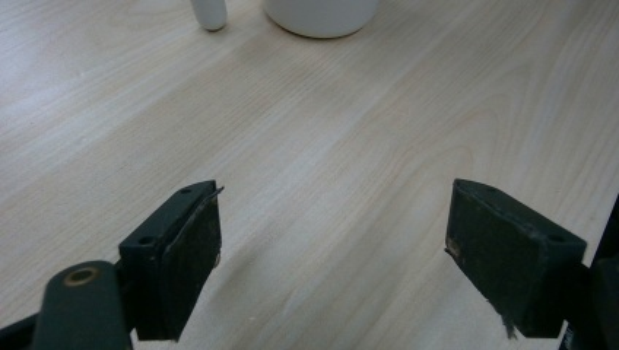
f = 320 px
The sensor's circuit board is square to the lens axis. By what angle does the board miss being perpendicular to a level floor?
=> 60 deg.
